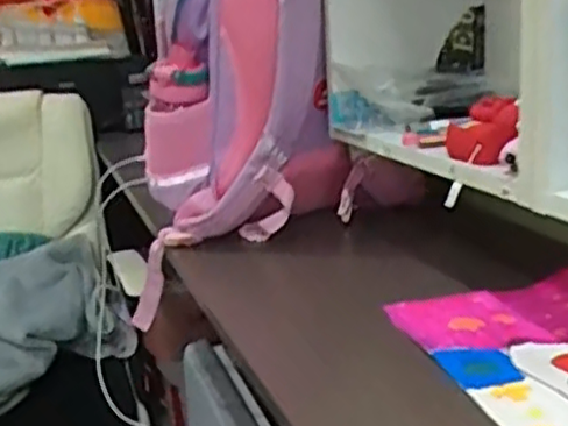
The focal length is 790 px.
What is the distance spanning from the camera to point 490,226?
0.993m

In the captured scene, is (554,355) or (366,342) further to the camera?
(366,342)

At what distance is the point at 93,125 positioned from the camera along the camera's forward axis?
1913 mm

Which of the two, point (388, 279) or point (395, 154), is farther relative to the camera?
point (388, 279)

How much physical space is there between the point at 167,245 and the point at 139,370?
68.8cm

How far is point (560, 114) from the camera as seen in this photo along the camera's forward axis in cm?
53.9

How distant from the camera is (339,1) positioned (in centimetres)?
89.7

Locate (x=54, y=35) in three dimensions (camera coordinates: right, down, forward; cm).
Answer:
(-63.8, -49.3, 220.2)

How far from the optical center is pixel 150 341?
2.086 meters

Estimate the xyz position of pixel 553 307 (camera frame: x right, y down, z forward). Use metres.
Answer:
(0.233, 0.082, 0.689)

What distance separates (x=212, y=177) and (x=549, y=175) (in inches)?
19.40

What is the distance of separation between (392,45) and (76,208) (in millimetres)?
1344

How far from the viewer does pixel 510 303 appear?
2.298 ft

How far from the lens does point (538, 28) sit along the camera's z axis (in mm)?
539

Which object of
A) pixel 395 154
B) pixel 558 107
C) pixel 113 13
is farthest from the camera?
pixel 113 13

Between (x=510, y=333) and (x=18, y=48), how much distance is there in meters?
1.731

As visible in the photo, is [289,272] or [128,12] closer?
[289,272]

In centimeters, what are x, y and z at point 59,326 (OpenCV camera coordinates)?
(-42.8, 21.7, 151.4)

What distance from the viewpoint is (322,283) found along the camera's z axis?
994mm

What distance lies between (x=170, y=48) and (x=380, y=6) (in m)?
0.250

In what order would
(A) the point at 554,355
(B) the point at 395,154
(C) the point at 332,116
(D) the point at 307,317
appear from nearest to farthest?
(A) the point at 554,355 < (B) the point at 395,154 < (C) the point at 332,116 < (D) the point at 307,317

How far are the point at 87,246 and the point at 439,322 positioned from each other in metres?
1.053

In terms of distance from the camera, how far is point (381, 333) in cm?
101.4
